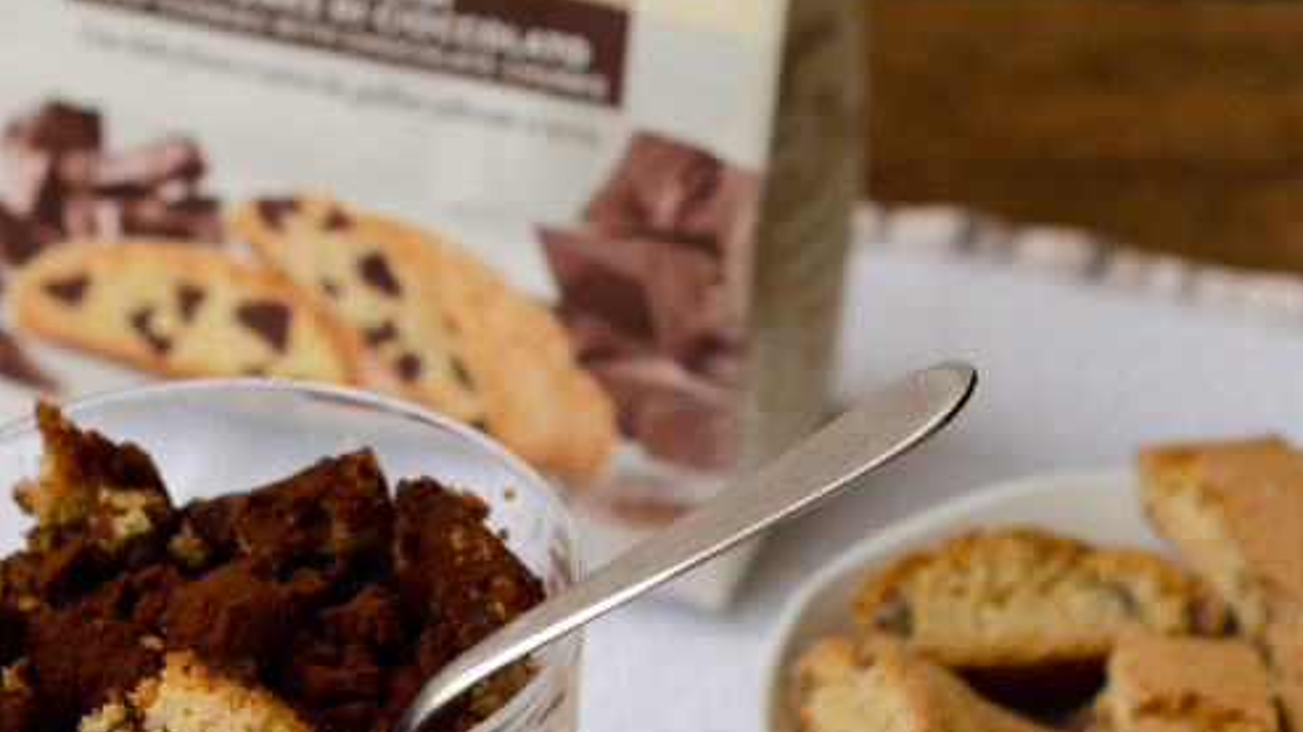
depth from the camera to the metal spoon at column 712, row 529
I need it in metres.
0.559 metres from the camera.
